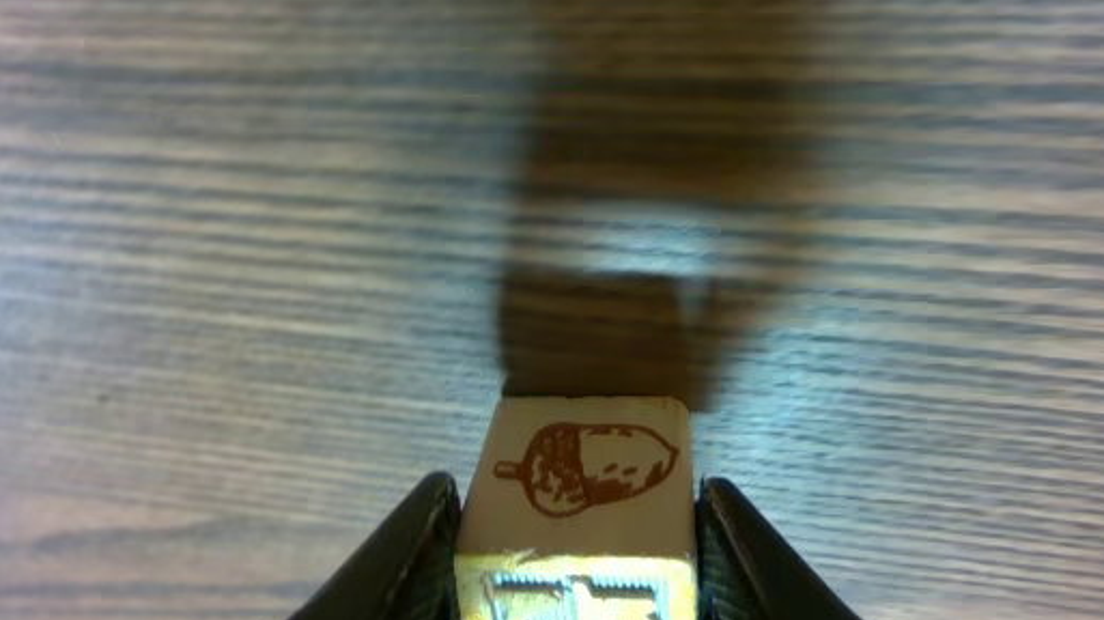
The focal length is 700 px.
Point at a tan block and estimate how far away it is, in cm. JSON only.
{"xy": [575, 575], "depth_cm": 8.1}
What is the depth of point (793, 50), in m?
0.080
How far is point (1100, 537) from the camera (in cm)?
10.9
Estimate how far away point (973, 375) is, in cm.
9.7
